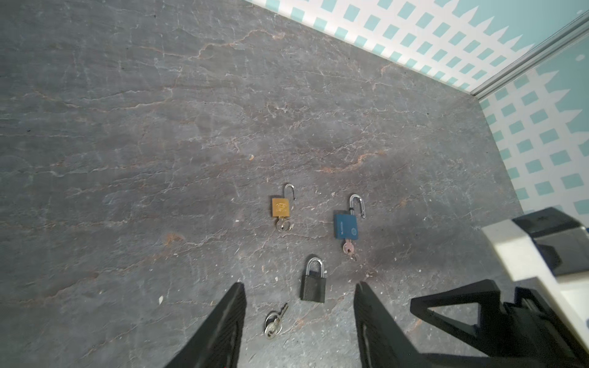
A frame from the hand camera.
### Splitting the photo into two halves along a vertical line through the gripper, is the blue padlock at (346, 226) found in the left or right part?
right

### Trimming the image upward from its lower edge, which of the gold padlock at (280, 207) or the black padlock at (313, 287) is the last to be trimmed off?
the gold padlock

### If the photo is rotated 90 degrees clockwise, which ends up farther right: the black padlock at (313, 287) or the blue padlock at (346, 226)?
the blue padlock

